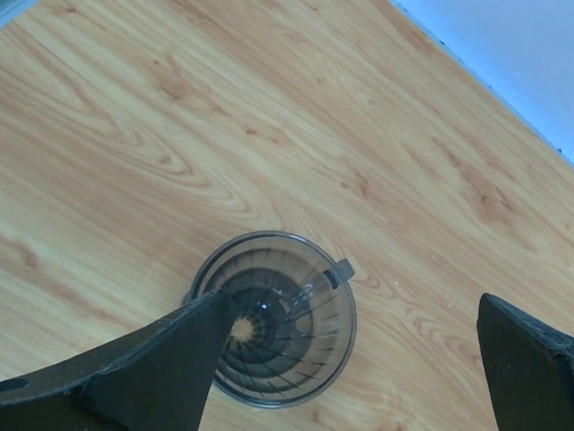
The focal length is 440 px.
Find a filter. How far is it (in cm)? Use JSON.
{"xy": [283, 279], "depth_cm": 30.5}
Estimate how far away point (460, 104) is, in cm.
53.1
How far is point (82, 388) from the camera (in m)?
0.07
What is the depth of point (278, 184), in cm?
38.3
